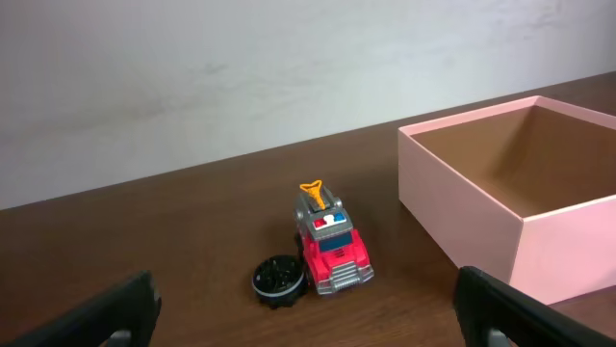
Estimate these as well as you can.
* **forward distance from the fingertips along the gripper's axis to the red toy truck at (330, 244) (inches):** 6.2
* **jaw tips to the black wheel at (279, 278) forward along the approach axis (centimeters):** 15.9
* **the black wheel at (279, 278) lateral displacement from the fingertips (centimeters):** left 2.8
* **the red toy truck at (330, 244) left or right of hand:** right
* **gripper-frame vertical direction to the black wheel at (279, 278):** down
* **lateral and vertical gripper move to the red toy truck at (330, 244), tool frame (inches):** right 0.8, down 4.4
